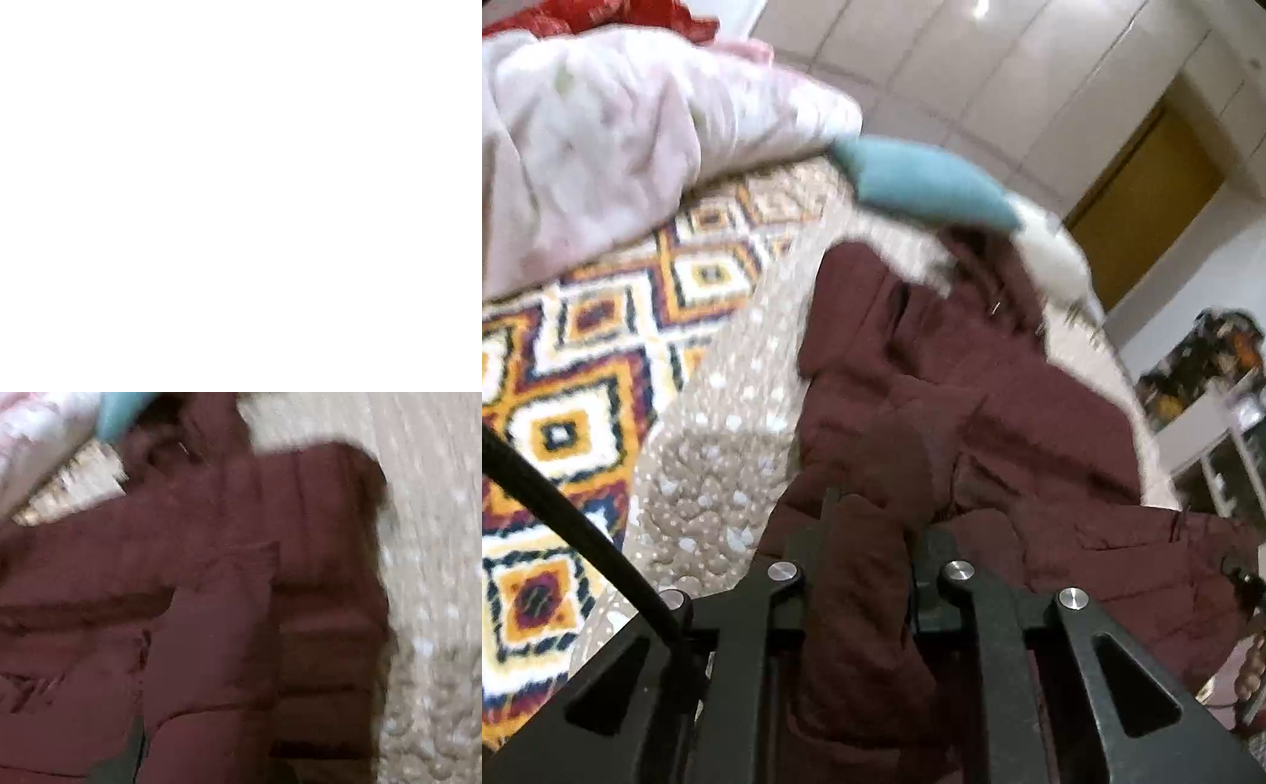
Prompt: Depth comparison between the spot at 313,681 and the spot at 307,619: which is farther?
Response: The spot at 307,619.

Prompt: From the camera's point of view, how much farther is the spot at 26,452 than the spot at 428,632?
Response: 55.2cm.

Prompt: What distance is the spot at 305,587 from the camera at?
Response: 27.3cm.

